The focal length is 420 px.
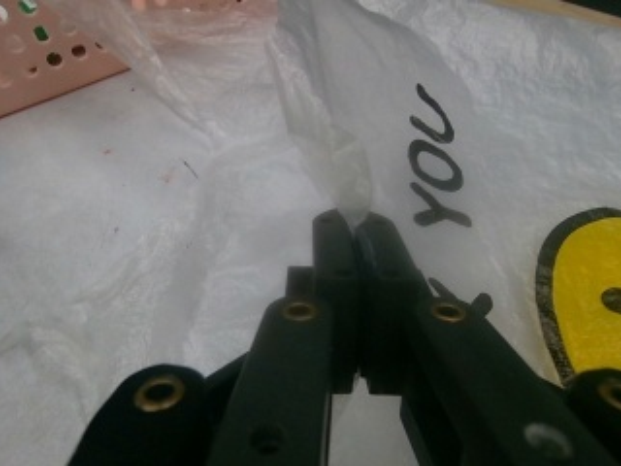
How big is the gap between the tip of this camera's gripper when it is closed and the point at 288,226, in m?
0.074

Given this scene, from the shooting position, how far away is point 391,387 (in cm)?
8.0

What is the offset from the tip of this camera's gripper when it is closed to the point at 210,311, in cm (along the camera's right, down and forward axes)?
(-4.8, 2.3, 4.7)

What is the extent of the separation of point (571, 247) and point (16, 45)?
0.969 ft

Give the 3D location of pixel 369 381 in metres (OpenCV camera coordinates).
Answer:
(0.011, 0.028, 0.081)

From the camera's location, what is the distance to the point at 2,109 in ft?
0.815

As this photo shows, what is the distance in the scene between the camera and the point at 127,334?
15.5 cm

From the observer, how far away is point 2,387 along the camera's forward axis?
14.4cm

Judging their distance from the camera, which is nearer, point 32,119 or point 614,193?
point 614,193

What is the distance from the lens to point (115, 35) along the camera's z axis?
248mm

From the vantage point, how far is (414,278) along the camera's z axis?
80 mm

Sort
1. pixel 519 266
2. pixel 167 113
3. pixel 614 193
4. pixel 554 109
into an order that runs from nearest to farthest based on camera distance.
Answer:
pixel 519 266 < pixel 614 193 < pixel 554 109 < pixel 167 113

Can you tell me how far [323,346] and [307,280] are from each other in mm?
24

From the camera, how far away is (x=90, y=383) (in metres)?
0.144

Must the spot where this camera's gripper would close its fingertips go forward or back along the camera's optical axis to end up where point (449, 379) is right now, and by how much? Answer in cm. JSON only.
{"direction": "back", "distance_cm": 5.3}

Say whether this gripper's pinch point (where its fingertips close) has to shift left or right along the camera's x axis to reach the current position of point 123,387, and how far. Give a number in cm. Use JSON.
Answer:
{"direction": "left", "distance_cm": 3.7}

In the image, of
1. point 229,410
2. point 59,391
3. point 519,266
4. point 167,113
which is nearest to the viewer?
point 229,410

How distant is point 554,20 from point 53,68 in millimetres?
309

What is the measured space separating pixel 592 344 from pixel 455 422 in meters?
0.112

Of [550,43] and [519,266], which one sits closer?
[519,266]

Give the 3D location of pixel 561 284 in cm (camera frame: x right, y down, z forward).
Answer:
(9.3, 1.9, 15.4)

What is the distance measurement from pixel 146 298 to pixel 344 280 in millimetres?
111

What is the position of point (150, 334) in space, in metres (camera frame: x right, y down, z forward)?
(-0.058, 0.037, 0.154)

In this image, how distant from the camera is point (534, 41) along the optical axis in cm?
24.9

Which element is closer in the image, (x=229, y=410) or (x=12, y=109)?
(x=229, y=410)

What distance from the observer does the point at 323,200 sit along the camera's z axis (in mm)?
190

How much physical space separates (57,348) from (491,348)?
15.0 cm
